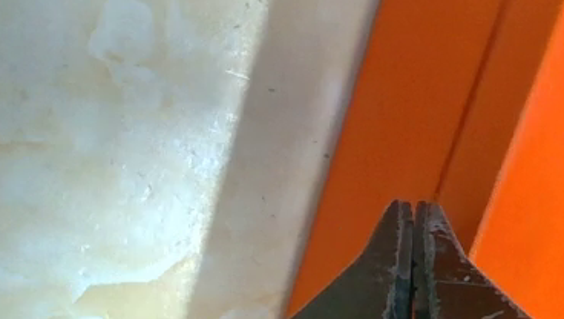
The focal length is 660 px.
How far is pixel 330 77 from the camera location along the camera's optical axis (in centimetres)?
19.6

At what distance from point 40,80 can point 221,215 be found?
0.060 metres

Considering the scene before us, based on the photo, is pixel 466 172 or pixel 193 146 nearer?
pixel 466 172

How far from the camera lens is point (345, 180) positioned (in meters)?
0.197

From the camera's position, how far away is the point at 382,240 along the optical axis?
118 mm

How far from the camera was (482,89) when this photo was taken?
15.3cm

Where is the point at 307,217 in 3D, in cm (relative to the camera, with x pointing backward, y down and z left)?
(-20.9, 1.8, -0.9)

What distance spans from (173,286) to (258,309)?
29 millimetres

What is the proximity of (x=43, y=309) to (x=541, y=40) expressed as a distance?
0.460ft

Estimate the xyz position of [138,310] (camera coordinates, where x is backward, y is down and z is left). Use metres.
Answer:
(-0.195, 0.041, 0.038)

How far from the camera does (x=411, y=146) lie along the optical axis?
17.3cm

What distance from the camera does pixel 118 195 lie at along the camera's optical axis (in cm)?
18.2

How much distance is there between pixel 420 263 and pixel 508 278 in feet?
0.199

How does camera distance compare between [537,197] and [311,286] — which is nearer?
[537,197]

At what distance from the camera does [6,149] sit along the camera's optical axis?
6.60 inches

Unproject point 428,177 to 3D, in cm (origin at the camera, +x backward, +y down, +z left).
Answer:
(-16.5, 0.5, -3.7)

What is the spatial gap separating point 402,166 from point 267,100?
0.043m

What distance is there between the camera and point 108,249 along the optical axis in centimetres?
18.6

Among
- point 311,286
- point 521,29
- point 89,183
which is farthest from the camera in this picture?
point 311,286

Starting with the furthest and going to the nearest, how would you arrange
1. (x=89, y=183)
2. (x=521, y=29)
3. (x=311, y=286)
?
(x=311, y=286)
(x=89, y=183)
(x=521, y=29)

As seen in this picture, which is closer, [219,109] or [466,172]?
[466,172]

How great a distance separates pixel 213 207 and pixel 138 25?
55 millimetres

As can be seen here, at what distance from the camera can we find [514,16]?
5.77 inches
